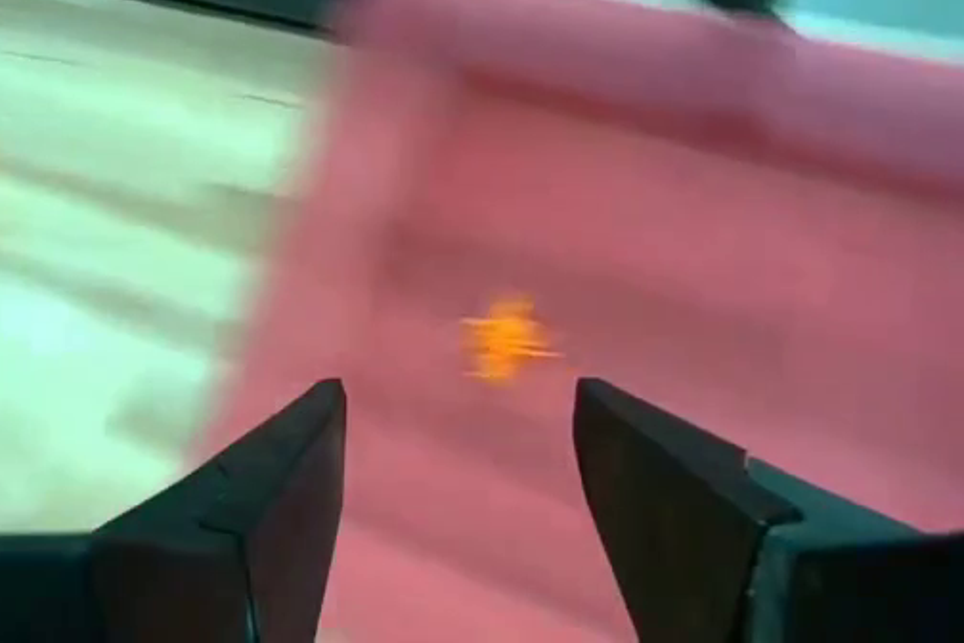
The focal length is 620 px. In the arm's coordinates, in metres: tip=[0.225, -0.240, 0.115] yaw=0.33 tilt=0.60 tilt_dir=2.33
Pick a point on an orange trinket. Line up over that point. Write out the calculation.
Orange trinket: at (507, 339)
Going straight down, the gripper lands at: (530, 408)
Error right in the picture ~ -0.006 m
Error up in the picture ~ 0.024 m
Picture right, in the arm's axes = (cos(yaw), sin(yaw)) = (cos(0.33), sin(0.33)) = (0.946, 0.324)
Picture up, in the arm's axes = (-sin(yaw), cos(yaw)) = (-0.324, 0.946)
Move = error right * picture right + error up * picture up = -0.006 * (0.946, 0.324) + 0.024 * (-0.324, 0.946) = (-0.013, 0.021) m
New position = tip + move = (0.225, -0.240) + (-0.013, 0.021) = (0.212, -0.219) m
Distance to move = sqrt((-0.013)**2 + 0.021**2) = 0.025 m
Already lined up (within 0.02 m)? 0.025 >= 0.02, so no
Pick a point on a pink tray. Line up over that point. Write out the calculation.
Pink tray: at (857, 203)
Going straight down, the gripper lands at: (530, 408)
Error right in the picture ~ 0.108 m
Error up in the picture ~ 0.066 m
Picture right, in the arm's axes = (cos(yaw), sin(yaw)) = (cos(0.33), sin(0.33)) = (0.946, 0.324)
Picture up, in the arm's axes = (-sin(yaw), cos(yaw)) = (-0.324, 0.946)
Move = error right * picture right + error up * picture up = 0.108 * (0.946, 0.324) + 0.066 * (-0.324, 0.946) = (0.081, 0.097) m
New position = tip + move = (0.225, -0.240) + (0.081, 0.097) = (0.306, -0.143) m
Distance to move = sqrt(0.081**2 + 0.097**2) = 0.126 m
Already lined up (within 0.02 m)? 0.126 >= 0.02, so no
